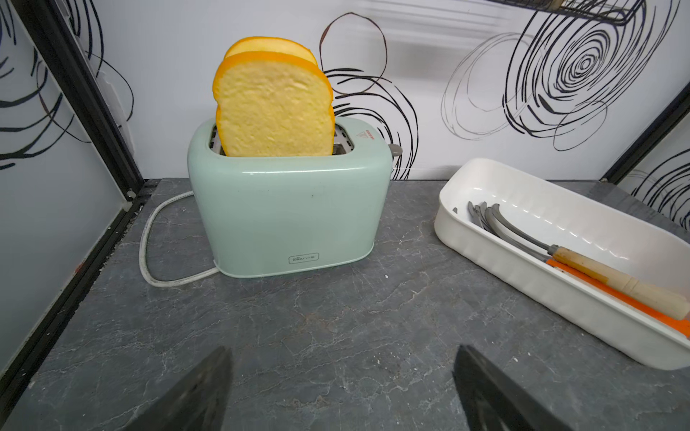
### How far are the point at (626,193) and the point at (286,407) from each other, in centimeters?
approx 92.0 centimeters

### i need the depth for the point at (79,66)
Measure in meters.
About 0.346 meters.

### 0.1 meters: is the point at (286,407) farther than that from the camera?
yes

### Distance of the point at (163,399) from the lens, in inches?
The camera is 2.6 inches from the point at (163,399).

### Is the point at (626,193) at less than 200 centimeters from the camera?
yes

